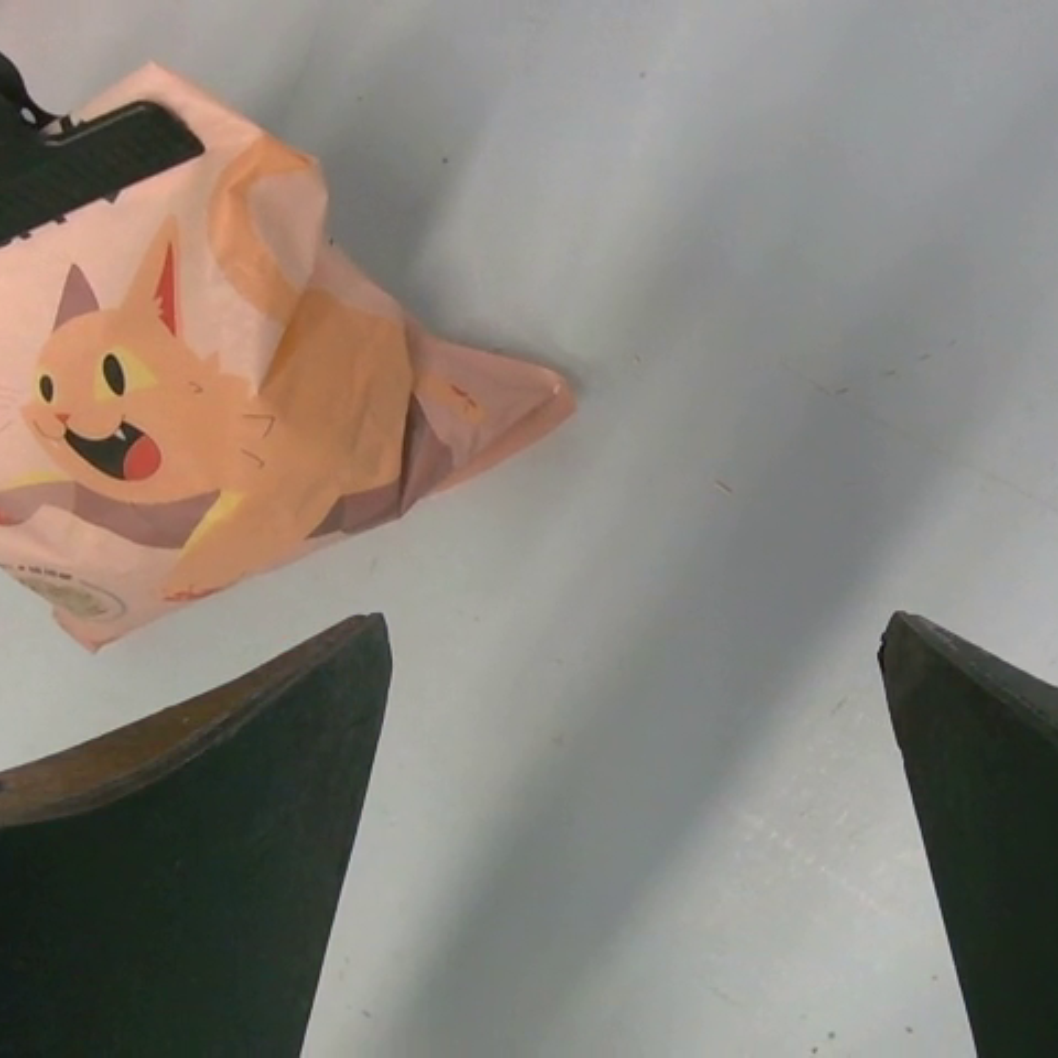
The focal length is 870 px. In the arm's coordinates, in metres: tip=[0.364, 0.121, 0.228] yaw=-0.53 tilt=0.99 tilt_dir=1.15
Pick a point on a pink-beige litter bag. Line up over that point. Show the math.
Pink-beige litter bag: at (177, 397)
Spot straight below the gripper: (727, 621)
Offset right in the picture ≈ -0.166 m
Offset up in the picture ≈ 0.073 m
Picture right, in the arm's axes = (cos(yaw), sin(yaw)) = (cos(-0.53), sin(-0.53)) = (0.863, -0.506)
Picture up, in the arm's axes = (-sin(yaw), cos(yaw)) = (0.506, 0.863)
Move = offset right * picture right + offset up * picture up = -0.166 * (0.863, -0.506) + 0.073 * (0.506, 0.863) = (-0.106, 0.147) m
Target = tip + move = (0.364, 0.121) + (-0.106, 0.147) = (0.258, 0.268) m
Length of the move = sqrt((-0.106)^2 + 0.147^2) = 0.181 m
Lined up before moving (within 0.02 m)? 0.181 >= 0.02, so no
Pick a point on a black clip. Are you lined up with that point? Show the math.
Black clip: at (9, 166)
Spot straight below the gripper: (727, 621)
Offset right in the picture ≈ -0.185 m
Offset up in the picture ≈ 0.128 m
Picture right, in the arm's axes = (cos(yaw), sin(yaw)) = (cos(-0.53), sin(-0.53)) = (0.863, -0.506)
Picture up, in the arm's axes = (-sin(yaw), cos(yaw)) = (0.506, 0.863)
Move = offset right * picture right + offset up * picture up = -0.185 * (0.863, -0.506) + 0.128 * (0.506, 0.863) = (-0.095, 0.204) m
Target = tip + move = (0.364, 0.121) + (-0.095, 0.204) = (0.269, 0.325) m
Length of the move = sqrt((-0.095)^2 + 0.204^2) = 0.225 m
Lined up (within 0.02 m)? 0.225 >= 0.02, so no
